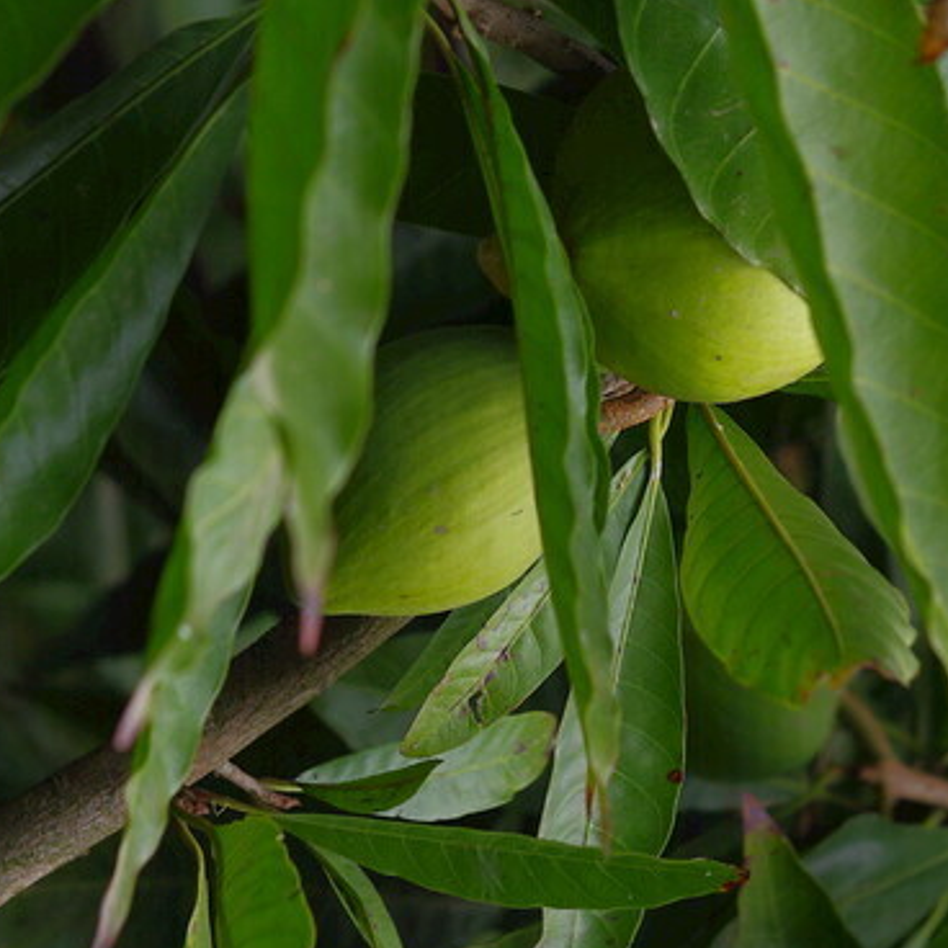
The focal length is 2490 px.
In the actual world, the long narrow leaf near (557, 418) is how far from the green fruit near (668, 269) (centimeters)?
Just about 5.4 centimeters.
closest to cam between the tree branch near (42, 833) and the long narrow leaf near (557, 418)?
The long narrow leaf sits closer.
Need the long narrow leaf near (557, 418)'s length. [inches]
It's 4.8 inches long.
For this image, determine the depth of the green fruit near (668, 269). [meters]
0.416 meters from the camera.
